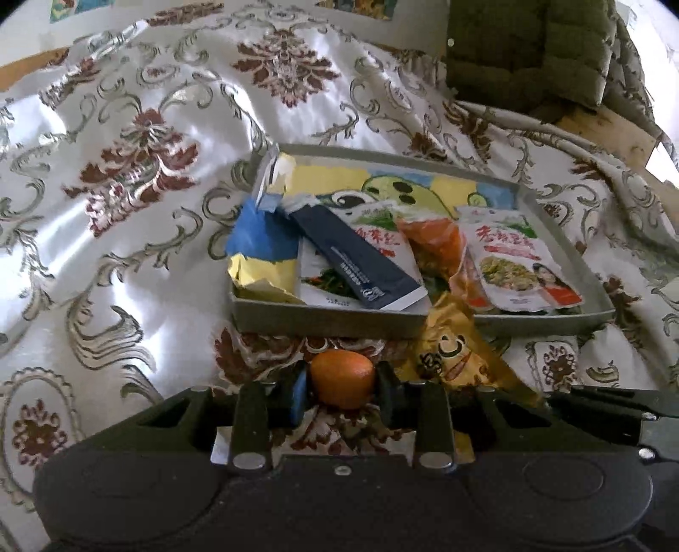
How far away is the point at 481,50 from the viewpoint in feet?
1.662

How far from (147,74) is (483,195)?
48.6 centimetres

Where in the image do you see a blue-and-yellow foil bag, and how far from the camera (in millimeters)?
(263, 251), 235 millimeters

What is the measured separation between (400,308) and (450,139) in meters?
0.384

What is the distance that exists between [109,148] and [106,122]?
56 millimetres

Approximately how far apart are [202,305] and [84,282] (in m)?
0.090

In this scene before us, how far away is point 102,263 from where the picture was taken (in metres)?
0.176

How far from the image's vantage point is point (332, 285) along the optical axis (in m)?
0.228

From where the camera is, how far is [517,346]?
0.222 metres

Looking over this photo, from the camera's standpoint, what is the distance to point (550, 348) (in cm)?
21.8

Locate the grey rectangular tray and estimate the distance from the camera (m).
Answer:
[327,325], 0.198 m

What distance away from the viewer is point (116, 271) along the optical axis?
17.3cm

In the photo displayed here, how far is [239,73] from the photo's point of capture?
13.64 inches

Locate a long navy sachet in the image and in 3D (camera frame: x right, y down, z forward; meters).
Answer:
(361, 263), at (0.013, -0.022, 0.233)

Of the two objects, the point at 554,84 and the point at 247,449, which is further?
the point at 554,84

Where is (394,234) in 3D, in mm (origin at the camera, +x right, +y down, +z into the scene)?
(46, -53, 279)

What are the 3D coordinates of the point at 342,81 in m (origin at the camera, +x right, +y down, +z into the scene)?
(-0.002, -0.321, 0.405)

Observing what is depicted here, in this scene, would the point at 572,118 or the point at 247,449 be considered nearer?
the point at 247,449

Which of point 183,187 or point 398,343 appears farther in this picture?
point 183,187

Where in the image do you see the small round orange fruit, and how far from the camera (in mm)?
(343, 382), 130 mm

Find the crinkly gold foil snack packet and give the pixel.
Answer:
[456,355]

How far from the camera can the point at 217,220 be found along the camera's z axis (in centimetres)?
26.0
